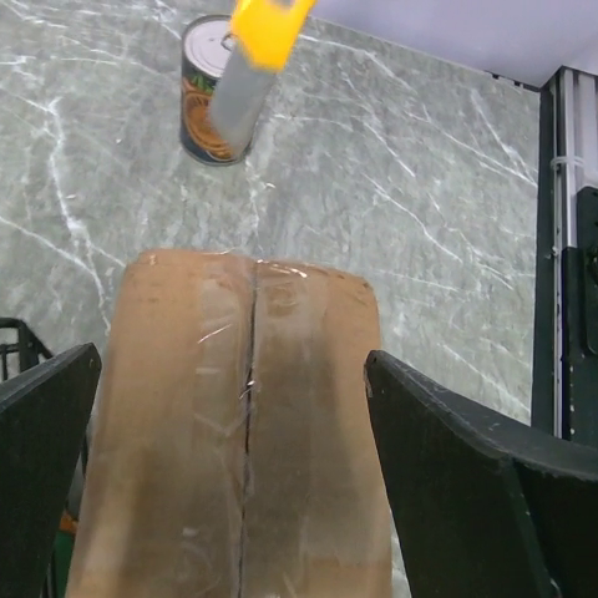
Centering the tool tip on the tin can located at (207, 42) calls for a sideways translation of three centimetres to the left.
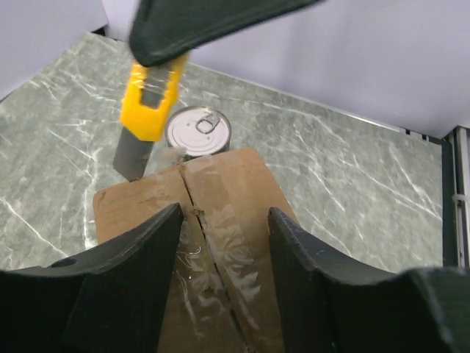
Centering the tool tip on the tin can calls for a sideways translation of three centimetres to the left.
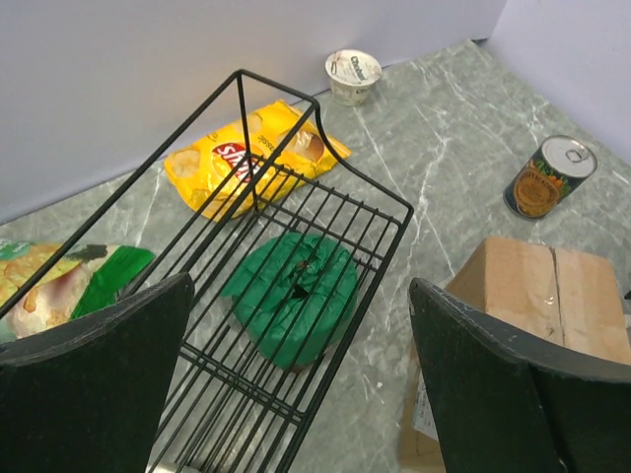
Centering the tool tip on the box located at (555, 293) calls for a sideways translation of nineteen centimetres to the right.
